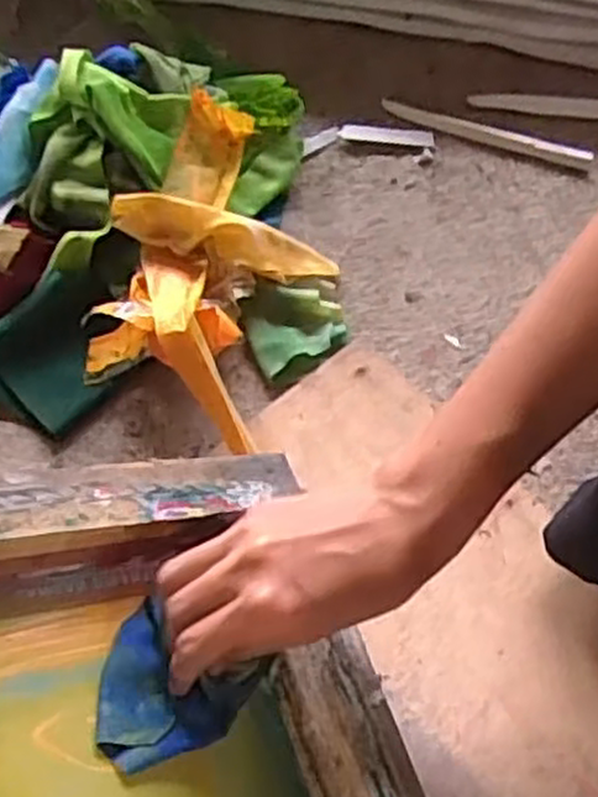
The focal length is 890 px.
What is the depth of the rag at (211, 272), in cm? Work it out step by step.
Endpoints: (246, 113), (91, 376)
Actual span ~ 18.3 cm
Span in pixels = sqrt((246 - 91)**2 + (376 - 113)**2) = 305 px
Depth = focal length * actual span / span in pixels = 890 * 18.3 / 305 = 53.4 cm
